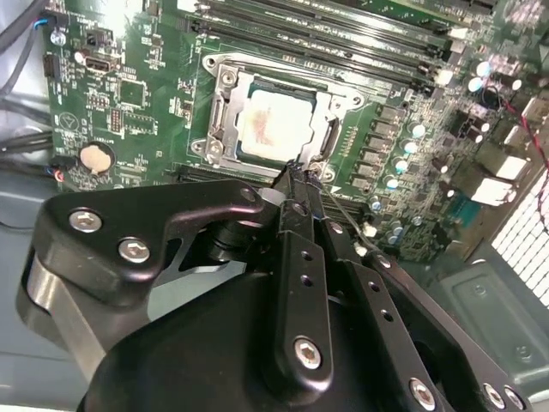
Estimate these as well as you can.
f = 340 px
- I want to know how far the spot at pixel [246, 189] is from the camera.
- ~11.4 cm.
- is the spot at pixel [49, 263] closer than 20 cm to the camera
- Yes.
- depth from camera for the spot at pixel [349, 365]
- ~7.2 cm.
- Quick one: depth of the spot at pixel [527, 106]?
- ~20.6 cm.
- What distance is the spot at pixel [210, 17] from the camera at?
- ~18.8 cm.
- Is the camera more than 47 cm away from the spot at pixel [121, 20]?
- No.
- depth of the spot at pixel [482, 192]
- ~22.3 cm.
